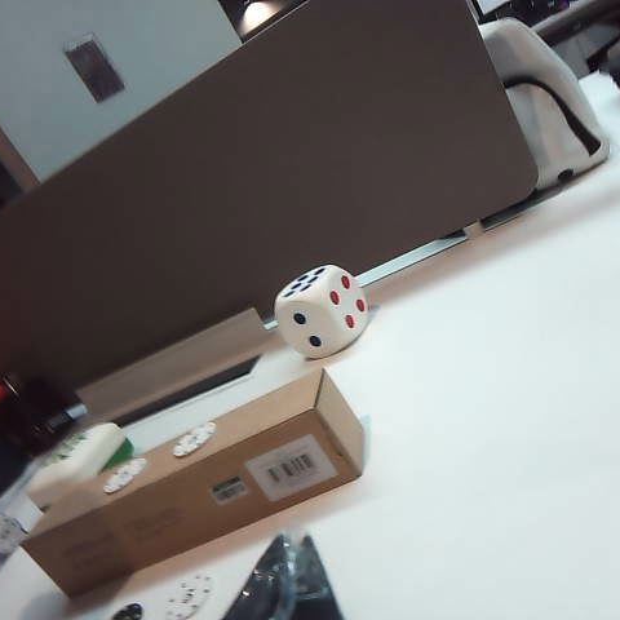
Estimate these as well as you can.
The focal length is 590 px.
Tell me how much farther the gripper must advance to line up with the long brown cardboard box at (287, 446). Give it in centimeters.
roughly 25.3 centimeters
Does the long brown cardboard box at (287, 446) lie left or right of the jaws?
left
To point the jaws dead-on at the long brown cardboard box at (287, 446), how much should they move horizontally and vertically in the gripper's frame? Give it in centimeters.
4.1 centimeters left, then 23.1 centimeters down
